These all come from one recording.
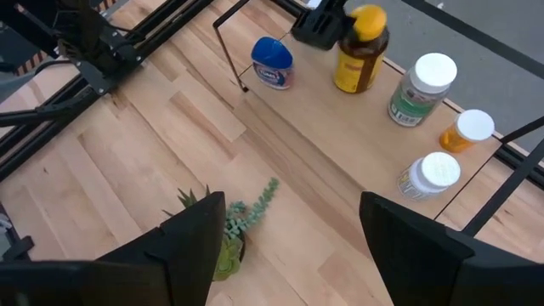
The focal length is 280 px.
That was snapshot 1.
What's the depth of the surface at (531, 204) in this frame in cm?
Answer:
42.5 centimetres.
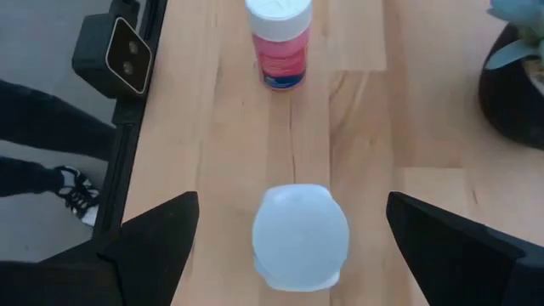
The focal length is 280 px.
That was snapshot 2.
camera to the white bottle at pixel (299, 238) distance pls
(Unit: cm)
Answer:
10.9 centimetres.
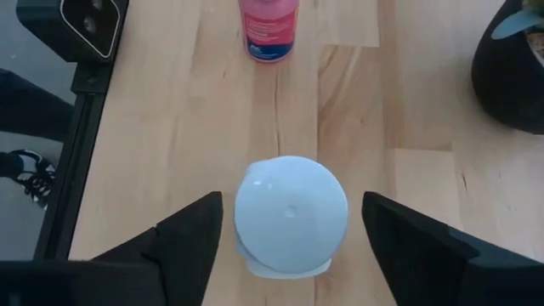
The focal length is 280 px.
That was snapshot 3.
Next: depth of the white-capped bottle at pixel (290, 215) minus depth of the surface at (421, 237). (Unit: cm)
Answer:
2.1 centimetres.
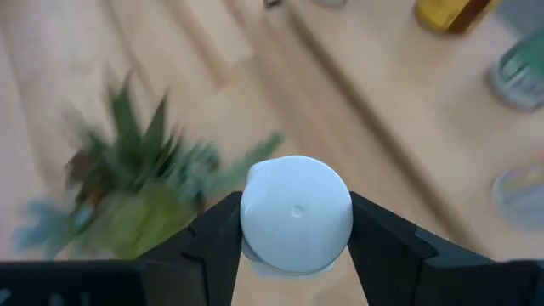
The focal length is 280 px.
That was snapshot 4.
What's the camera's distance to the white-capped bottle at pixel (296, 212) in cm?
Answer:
9.3 centimetres.
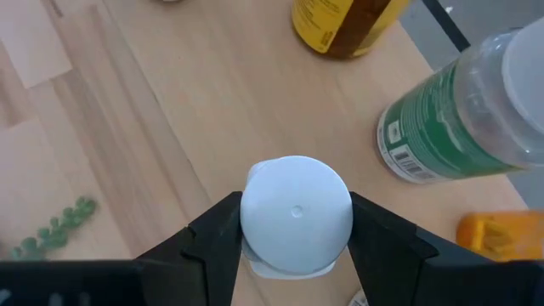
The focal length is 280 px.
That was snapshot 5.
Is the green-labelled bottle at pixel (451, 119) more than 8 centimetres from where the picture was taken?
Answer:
Yep.
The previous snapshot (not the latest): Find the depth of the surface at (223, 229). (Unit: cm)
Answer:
7.4 centimetres.
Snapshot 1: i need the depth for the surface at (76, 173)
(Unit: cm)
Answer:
56.9 centimetres.
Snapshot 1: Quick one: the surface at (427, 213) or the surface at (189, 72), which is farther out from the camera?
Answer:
The surface at (189, 72).
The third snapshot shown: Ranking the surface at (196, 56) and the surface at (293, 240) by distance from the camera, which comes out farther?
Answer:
The surface at (196, 56).
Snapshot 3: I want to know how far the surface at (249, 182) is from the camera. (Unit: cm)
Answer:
9.6 centimetres.
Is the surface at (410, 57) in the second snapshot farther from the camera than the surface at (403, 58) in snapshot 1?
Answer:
Nope.
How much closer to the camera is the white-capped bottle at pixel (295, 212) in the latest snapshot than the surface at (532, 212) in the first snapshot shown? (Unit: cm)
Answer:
32.8 centimetres.
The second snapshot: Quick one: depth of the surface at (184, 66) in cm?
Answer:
23.8 centimetres.
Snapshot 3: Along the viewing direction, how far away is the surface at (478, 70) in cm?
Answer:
17.7 centimetres.
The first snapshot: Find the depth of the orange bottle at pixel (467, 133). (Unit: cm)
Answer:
36.9 centimetres.
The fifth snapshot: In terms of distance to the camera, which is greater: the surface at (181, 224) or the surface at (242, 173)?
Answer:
The surface at (181, 224).
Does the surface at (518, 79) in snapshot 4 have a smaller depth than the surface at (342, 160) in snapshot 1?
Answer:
Yep.
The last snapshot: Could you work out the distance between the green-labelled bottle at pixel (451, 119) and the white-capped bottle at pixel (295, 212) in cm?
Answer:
9.0 centimetres.
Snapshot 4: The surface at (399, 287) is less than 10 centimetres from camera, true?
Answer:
Yep.
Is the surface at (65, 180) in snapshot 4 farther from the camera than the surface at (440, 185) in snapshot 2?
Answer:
Yep.
